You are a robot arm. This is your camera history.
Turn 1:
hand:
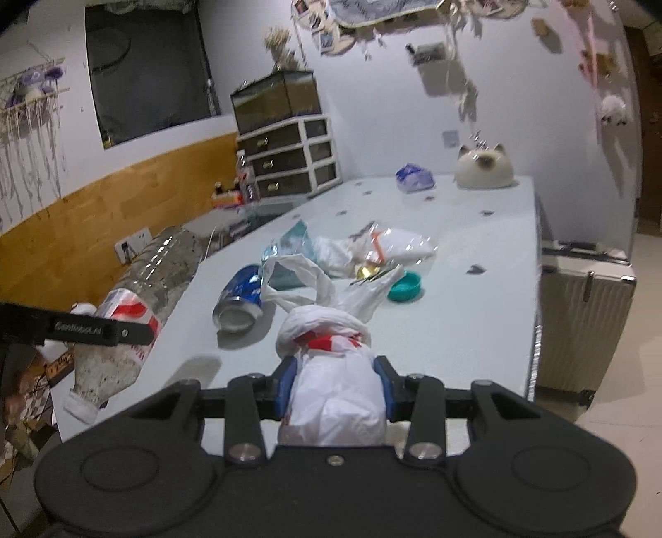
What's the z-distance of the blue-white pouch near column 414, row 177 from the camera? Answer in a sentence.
The estimated depth of the blue-white pouch near column 414, row 177 from the camera is 0.816m.
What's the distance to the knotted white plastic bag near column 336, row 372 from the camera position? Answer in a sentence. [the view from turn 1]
The knotted white plastic bag near column 336, row 372 has a depth from the camera of 0.112m.
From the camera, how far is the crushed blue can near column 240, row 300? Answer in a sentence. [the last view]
From where the picture was taken, the crushed blue can near column 240, row 300 is about 0.359m away.
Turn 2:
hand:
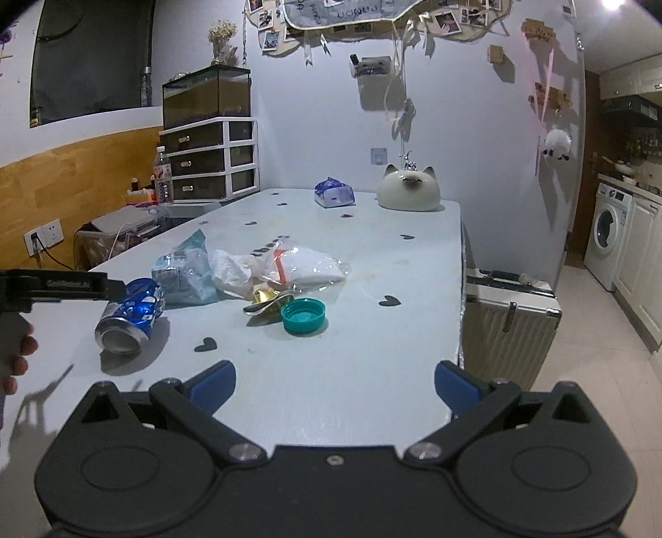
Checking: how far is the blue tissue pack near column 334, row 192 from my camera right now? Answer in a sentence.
The camera sees the blue tissue pack near column 334, row 192 at a depth of 0.802m.
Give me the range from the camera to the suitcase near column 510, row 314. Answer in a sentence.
From where the picture was taken, the suitcase near column 510, row 314 is about 0.761m away.
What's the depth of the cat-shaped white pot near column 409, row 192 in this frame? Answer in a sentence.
Along the camera's viewing axis, the cat-shaped white pot near column 409, row 192 is 0.751m out.
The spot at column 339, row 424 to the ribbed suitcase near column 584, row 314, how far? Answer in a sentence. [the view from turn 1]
The estimated distance from the ribbed suitcase near column 584, row 314 to the spot at column 339, row 424 is 0.949m.
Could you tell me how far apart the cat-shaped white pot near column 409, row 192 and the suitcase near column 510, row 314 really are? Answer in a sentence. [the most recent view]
In the real scene, the cat-shaped white pot near column 409, row 192 and the suitcase near column 510, row 314 are separated by 0.438m, point to point.
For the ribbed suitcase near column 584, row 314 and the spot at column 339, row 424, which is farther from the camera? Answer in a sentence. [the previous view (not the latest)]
Of the ribbed suitcase near column 584, row 314 and the spot at column 339, row 424, the camera is farther from the ribbed suitcase near column 584, row 314.
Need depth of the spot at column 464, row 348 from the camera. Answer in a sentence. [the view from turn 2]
In camera coordinates, the spot at column 464, row 348 has a depth of 0.867m.
